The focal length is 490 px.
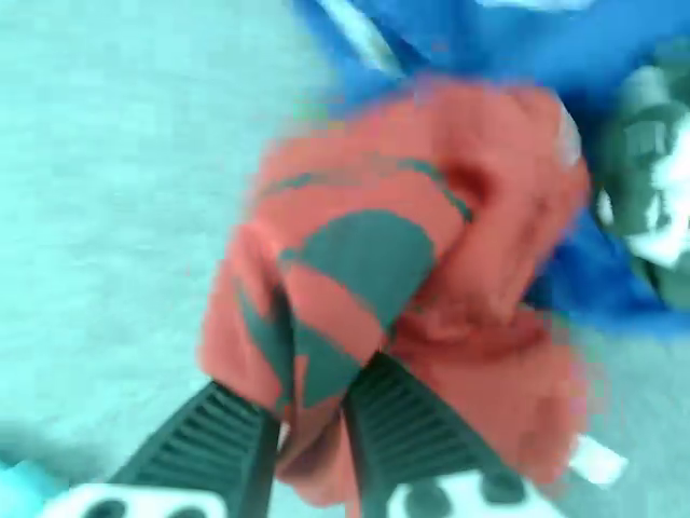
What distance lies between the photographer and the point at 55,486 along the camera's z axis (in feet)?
0.834

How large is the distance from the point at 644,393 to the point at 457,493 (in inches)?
8.27

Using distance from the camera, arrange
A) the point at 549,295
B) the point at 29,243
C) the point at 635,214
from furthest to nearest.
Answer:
the point at 29,243 → the point at 549,295 → the point at 635,214

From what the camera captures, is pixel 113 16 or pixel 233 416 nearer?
pixel 233 416

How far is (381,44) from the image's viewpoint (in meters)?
0.239

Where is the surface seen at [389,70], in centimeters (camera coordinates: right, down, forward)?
(2.3, -9.2, 23.8)

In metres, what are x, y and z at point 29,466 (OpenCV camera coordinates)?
(-0.166, 0.109, 0.256)

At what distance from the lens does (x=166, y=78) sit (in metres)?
0.248

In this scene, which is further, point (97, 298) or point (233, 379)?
point (97, 298)

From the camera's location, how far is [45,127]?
0.253 meters

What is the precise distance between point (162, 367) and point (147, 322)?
0.97 inches

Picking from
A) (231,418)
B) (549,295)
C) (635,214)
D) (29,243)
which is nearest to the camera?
(231,418)

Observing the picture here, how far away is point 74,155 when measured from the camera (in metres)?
0.253

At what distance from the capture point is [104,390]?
255 mm

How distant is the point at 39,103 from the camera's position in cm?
25.3

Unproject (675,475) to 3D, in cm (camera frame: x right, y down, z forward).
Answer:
(16.4, 10.6, 23.9)

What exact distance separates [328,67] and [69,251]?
0.164 metres

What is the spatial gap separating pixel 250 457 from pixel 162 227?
0.620 feet

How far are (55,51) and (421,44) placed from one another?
186 mm

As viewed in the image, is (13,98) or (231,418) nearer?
(231,418)

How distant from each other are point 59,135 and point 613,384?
307 millimetres

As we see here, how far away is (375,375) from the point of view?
0.113 meters

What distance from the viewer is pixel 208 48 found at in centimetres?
24.6
